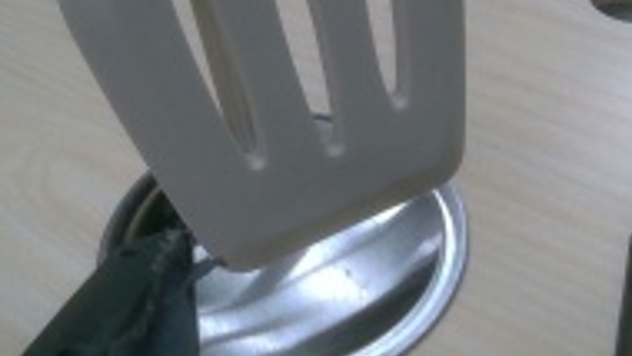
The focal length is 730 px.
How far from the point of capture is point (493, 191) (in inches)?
11.81

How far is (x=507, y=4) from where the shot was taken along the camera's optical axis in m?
0.395

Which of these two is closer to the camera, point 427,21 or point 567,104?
point 427,21

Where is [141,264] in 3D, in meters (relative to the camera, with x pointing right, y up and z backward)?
(-0.021, -0.011, -0.090)

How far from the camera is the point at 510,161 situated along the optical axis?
0.312 metres

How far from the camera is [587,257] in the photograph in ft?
0.890

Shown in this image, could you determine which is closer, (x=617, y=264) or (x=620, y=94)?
(x=617, y=264)

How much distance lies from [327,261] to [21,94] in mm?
204

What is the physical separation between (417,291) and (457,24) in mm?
147

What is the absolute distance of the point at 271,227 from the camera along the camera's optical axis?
13.5cm

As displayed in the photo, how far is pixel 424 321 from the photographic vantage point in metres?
0.256

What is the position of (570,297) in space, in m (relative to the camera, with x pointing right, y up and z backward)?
(0.093, -0.044, -0.259)

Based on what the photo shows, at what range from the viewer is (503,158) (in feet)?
1.030

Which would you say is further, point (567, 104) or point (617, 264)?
point (567, 104)

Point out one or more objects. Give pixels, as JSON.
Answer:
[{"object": "spatula blade", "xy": [281, 44]}]

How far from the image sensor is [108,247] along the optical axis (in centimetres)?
29.8

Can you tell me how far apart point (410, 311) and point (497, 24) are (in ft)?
0.619

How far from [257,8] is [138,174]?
221 millimetres
